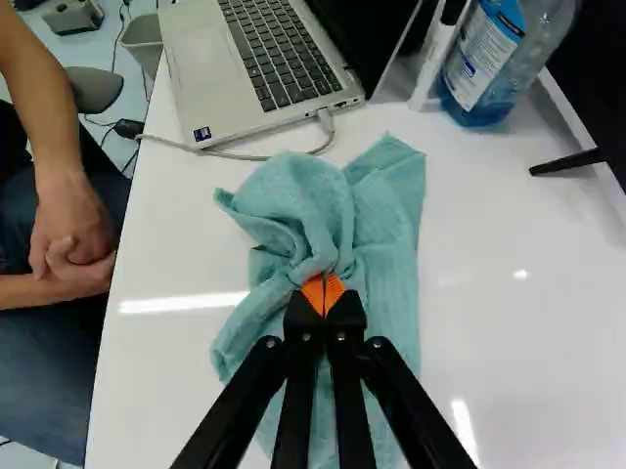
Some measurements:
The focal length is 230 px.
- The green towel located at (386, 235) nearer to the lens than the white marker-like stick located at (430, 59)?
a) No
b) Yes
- b
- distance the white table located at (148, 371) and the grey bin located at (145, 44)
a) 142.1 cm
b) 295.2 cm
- a
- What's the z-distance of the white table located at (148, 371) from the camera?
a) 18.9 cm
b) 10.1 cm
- a
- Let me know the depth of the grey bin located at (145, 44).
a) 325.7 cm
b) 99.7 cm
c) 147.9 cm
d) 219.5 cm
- b
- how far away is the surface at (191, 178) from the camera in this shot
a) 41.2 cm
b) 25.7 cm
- b
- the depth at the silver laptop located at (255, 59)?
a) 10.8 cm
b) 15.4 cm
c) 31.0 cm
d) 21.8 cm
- c
